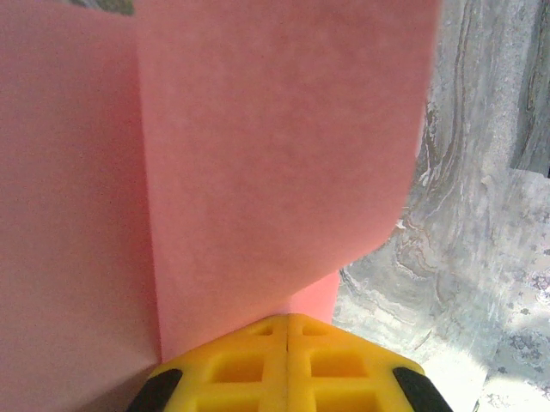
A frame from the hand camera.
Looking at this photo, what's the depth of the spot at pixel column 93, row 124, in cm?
5 centimeters.

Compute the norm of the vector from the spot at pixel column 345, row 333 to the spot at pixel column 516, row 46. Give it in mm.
181 millimeters.

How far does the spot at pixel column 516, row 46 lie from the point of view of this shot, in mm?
171 millimeters.

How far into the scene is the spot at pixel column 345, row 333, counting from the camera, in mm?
77 millimeters.

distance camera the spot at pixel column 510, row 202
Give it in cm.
28 centimeters.

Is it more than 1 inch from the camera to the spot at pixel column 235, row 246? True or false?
True.

